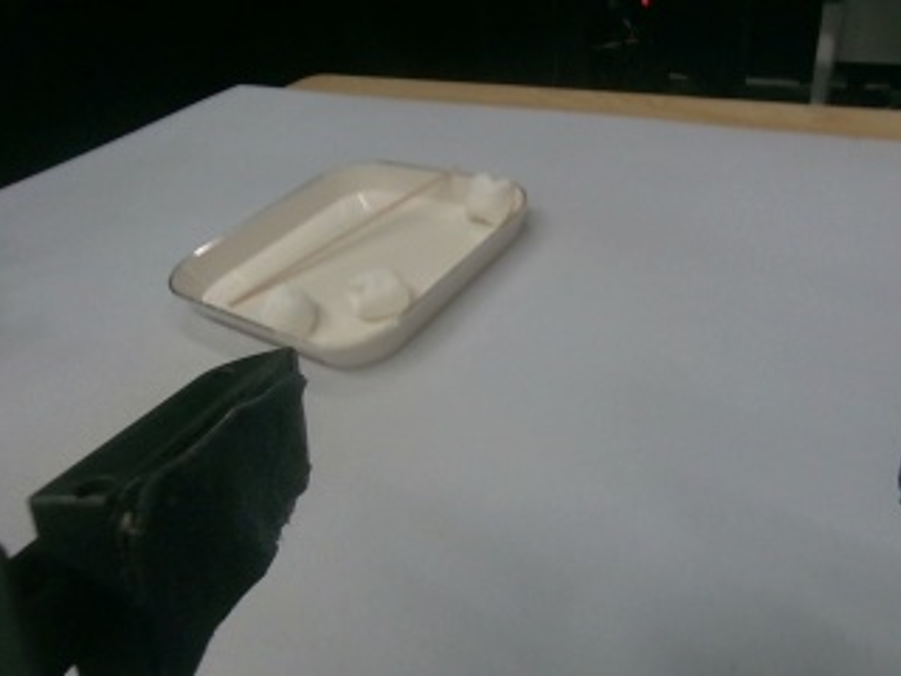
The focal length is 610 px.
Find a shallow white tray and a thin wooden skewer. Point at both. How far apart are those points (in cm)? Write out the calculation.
Shallow white tray: pixel (381, 235), depth ≈ 34.7 cm
Thin wooden skewer: pixel (319, 254), depth ≈ 34.0 cm
Offset in the image plane ≈ 3.5 cm
Depth offset = 34.7 - 34.0 = 0.7 cm
Straight-line distance = sqrt(offset in the image plane^2 + depth offset^2) = sqrt(3.5^2 + 0.7^2) = 3.6 cm
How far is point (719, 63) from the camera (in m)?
1.721
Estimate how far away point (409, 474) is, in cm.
21.5
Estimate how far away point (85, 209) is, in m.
0.445
